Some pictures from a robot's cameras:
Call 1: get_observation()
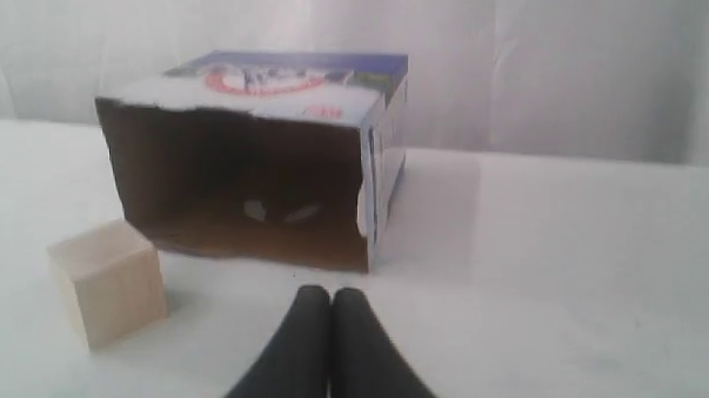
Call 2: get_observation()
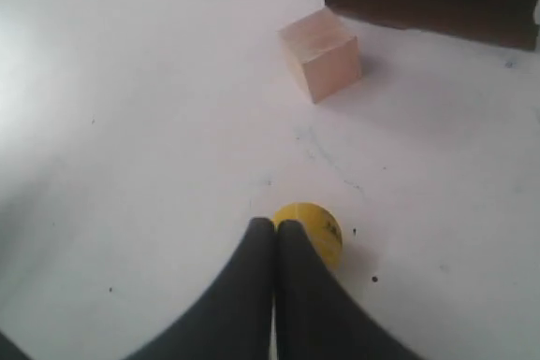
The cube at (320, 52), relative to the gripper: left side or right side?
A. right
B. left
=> A
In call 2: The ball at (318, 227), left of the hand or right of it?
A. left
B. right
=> B
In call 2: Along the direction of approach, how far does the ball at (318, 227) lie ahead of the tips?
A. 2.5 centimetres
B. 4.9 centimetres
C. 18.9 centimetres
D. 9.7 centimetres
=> C
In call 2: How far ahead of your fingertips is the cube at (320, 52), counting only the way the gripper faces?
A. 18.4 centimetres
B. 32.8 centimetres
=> B
